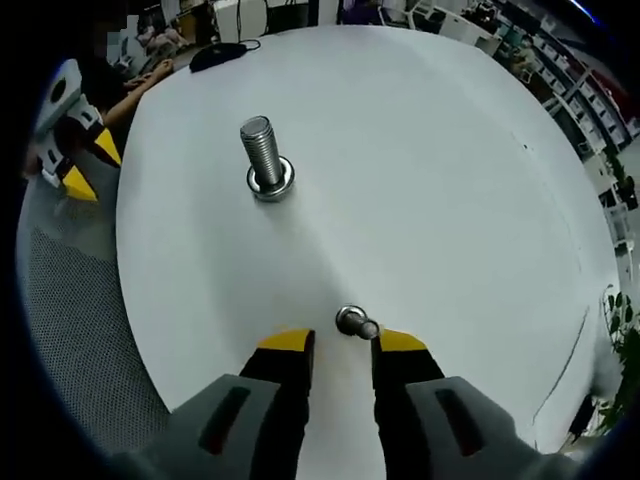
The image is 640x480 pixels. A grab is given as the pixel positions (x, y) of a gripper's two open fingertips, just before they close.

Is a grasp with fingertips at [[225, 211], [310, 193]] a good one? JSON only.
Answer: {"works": false, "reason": "misses"}

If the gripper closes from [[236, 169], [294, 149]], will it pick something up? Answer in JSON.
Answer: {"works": true}

